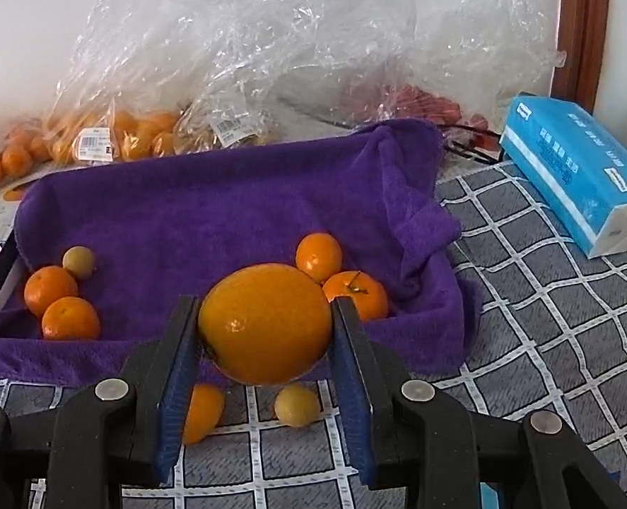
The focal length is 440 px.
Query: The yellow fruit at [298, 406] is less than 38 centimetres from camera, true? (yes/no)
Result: Yes
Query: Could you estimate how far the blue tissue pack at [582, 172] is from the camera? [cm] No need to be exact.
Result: Roughly 28 centimetres
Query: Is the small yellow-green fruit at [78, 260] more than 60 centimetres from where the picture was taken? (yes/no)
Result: No
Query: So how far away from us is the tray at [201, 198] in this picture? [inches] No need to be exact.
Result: Roughly 15 inches
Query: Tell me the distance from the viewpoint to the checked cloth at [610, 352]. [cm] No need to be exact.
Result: Roughly 23 centimetres
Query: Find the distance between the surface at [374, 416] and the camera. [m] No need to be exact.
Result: Roughly 0.08 metres
